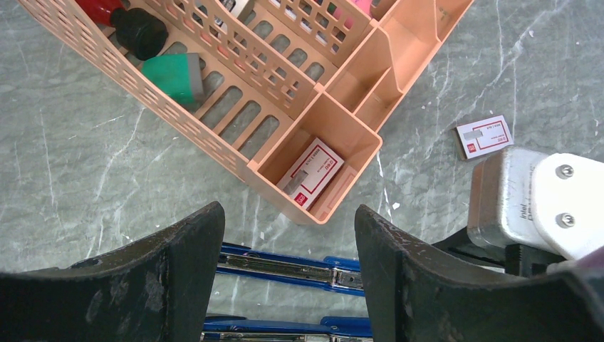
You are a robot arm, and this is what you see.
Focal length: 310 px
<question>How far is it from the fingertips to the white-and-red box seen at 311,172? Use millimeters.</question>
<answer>Around 152 mm</answer>
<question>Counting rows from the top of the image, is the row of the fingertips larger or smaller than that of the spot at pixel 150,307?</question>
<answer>Smaller</answer>
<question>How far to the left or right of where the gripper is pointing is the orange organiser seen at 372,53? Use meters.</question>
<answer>0.070 m right</answer>
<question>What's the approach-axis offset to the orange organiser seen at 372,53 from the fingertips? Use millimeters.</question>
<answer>Around 184 mm</answer>
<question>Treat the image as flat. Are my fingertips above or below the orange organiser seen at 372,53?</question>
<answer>Below</answer>
